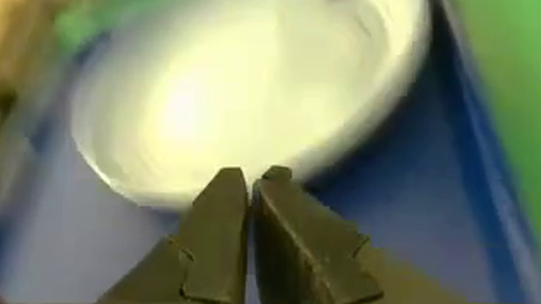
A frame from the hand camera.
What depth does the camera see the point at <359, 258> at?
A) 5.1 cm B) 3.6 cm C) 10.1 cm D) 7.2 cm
D) 7.2 cm

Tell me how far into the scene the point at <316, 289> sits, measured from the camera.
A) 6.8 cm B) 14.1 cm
A) 6.8 cm

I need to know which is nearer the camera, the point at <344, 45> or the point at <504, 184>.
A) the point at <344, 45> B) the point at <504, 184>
B) the point at <504, 184>

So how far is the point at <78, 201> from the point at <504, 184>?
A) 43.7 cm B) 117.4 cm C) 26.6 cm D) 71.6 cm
C) 26.6 cm

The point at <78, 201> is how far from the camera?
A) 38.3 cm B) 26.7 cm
A) 38.3 cm

